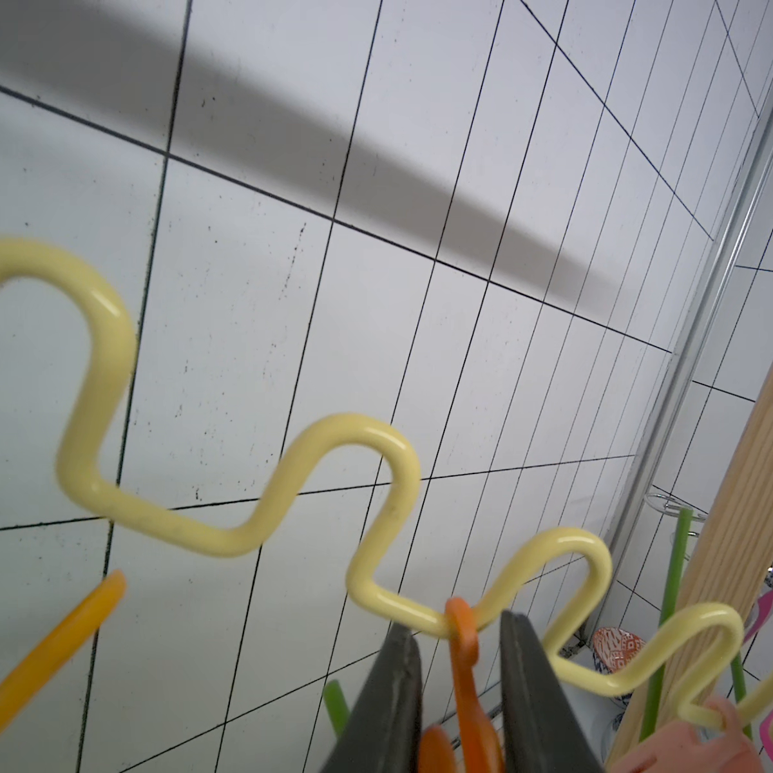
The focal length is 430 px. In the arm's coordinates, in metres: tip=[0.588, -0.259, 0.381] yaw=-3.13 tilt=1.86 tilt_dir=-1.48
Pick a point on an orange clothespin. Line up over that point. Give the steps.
Orange clothespin: at (465, 661)
Where the gripper would land: (451, 633)
Offset right in the picture ≈ 0.003 m
Offset up in the picture ≈ -0.008 m
Picture right, in the arm's axes = (cos(yaw), sin(yaw)) = (cos(-3.13), sin(-3.13)) = (-1.000, -0.012)
Picture up, in the arm's axes = (-sin(yaw), cos(yaw)) = (0.012, -1.000)
Move = offset right * picture right + offset up * picture up = 0.003 * (-1.000, -0.012) + (-0.008) * (0.012, -1.000) = (-0.003, 0.008) m
Goal = tip + move = (0.588, -0.259) + (-0.003, 0.008) = (0.585, -0.251) m
Distance to move = sqrt((-0.003)^2 + 0.008^2) = 0.009 m
Lined up before the move (within 0.02 m)? 0.009 < 0.02, so yes
